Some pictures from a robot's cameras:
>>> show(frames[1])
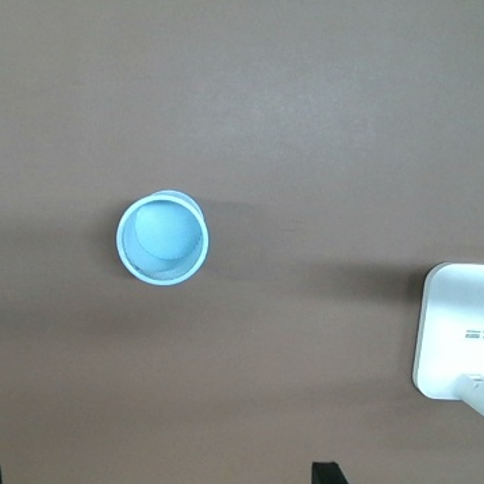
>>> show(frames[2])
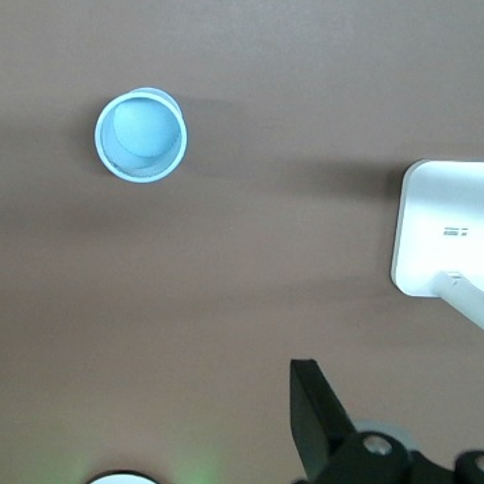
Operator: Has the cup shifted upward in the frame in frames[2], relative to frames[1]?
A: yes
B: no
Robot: A: yes
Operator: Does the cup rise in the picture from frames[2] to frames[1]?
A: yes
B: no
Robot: B: no
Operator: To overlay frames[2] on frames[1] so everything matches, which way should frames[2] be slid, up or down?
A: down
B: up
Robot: A: down
